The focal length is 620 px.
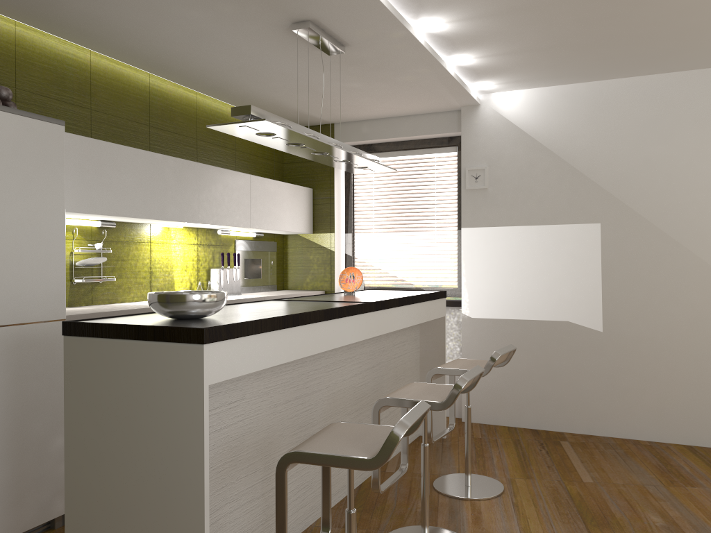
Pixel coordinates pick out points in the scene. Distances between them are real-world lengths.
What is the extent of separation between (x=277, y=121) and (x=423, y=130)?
109 inches

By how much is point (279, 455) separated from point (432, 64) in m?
2.68

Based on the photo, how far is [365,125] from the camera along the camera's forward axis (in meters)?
5.69

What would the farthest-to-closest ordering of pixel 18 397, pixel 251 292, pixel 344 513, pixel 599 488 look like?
1. pixel 251 292
2. pixel 599 488
3. pixel 344 513
4. pixel 18 397

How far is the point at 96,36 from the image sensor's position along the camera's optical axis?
3560mm

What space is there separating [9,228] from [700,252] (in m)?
4.44

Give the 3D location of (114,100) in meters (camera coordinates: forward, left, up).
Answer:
(4.08, 1.59, 1.10)

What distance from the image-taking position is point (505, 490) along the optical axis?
3646 mm

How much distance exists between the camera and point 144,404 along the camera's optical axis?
2165 millimetres

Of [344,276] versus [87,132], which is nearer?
[87,132]

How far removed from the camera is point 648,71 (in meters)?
4.52

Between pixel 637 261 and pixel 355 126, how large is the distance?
2709 mm

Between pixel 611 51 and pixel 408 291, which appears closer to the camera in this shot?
pixel 611 51

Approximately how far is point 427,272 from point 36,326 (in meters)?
3.46

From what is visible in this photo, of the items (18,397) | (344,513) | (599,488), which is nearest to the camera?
(18,397)

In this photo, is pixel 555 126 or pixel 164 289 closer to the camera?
pixel 164 289

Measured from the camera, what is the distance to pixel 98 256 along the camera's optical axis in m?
3.95

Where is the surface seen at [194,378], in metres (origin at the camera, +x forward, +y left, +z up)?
(2.08, 0.54, -0.38)

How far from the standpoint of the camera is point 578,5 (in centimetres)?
337

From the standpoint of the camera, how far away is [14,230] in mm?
2902

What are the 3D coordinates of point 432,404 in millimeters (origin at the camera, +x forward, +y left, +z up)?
(2699, -339, -607)

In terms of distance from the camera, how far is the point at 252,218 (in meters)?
4.96

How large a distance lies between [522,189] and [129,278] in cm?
309
